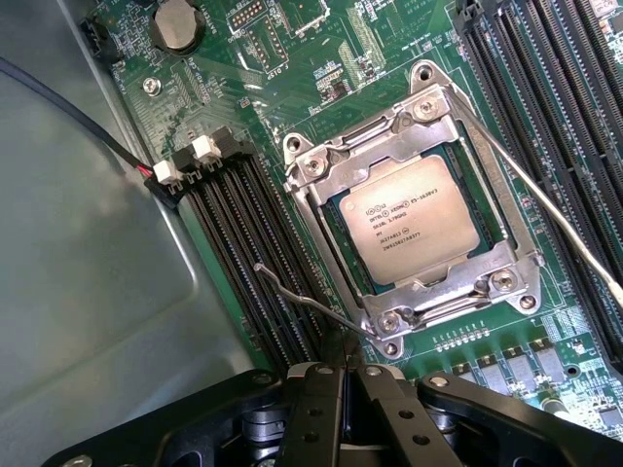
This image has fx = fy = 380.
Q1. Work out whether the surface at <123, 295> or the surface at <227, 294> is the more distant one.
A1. The surface at <227, 294>.

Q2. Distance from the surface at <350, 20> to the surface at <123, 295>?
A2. 0.130m.

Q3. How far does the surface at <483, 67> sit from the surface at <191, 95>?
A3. 0.117m.

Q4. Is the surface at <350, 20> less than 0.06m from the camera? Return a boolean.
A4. False

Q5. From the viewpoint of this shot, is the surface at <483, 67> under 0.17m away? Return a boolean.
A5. True

